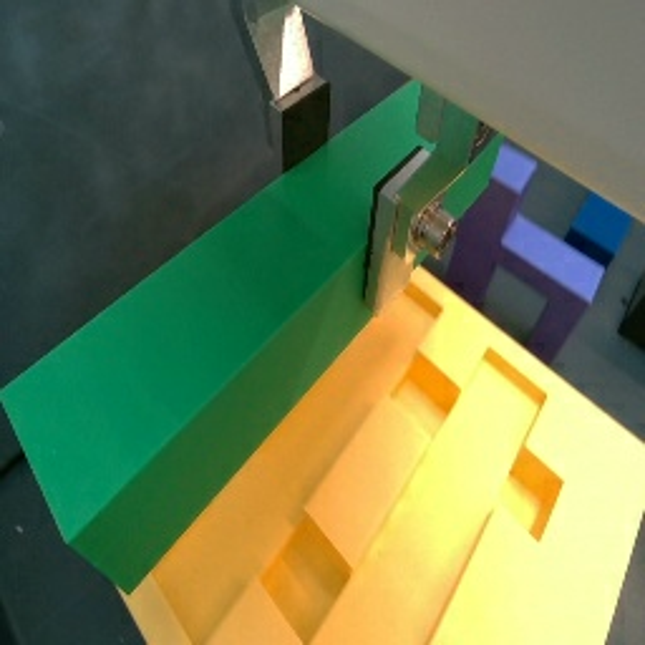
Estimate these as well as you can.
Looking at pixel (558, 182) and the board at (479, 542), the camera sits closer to the board at (479, 542).
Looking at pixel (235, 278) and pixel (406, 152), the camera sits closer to pixel (235, 278).
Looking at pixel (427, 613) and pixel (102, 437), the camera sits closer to pixel (102, 437).
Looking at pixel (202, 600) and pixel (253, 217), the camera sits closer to pixel (253, 217).
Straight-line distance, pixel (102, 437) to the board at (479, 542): 17.9 centimeters.
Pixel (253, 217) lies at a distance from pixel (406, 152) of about 6.2 centimeters.
